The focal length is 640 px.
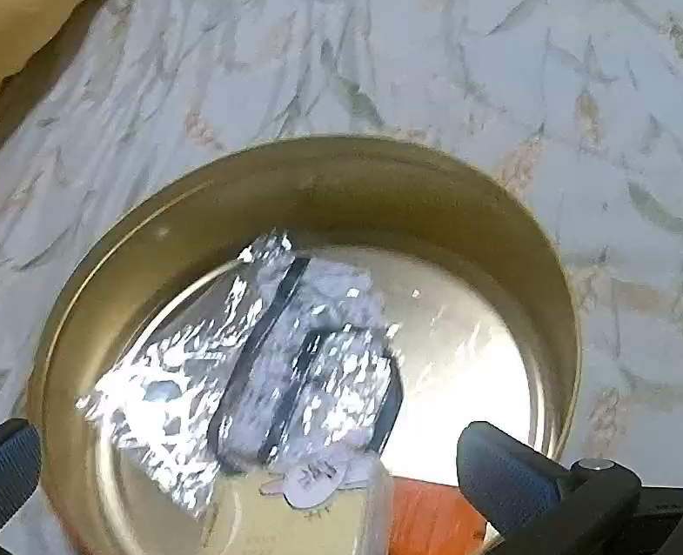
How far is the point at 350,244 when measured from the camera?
40.8cm

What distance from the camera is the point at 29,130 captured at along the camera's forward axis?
1.830ft

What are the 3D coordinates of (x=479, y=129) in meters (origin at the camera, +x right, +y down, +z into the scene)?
(0.103, -0.107, 0.458)

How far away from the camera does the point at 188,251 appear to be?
1.317 ft

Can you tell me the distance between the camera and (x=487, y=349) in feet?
1.17

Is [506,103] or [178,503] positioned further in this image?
[506,103]

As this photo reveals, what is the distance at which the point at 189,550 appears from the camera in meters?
0.30

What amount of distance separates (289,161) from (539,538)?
33.1 cm

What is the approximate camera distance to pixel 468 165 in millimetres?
337

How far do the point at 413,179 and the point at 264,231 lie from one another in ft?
0.34

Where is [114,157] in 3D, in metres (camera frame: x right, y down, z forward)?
(-0.185, -0.099, 0.503)

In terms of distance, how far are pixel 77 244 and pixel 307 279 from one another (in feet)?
0.58

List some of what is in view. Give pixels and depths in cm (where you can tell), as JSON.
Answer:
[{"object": "tin", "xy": [306, 154], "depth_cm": 38.2}, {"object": "yellow pack", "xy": [289, 548]}, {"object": "crinkled clear bag", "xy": [255, 364]}]

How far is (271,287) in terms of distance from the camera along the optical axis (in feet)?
1.29

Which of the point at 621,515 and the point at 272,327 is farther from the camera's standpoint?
the point at 272,327

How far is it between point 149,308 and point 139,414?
0.07 meters

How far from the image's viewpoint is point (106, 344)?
368mm

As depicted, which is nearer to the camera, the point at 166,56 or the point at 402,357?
the point at 402,357
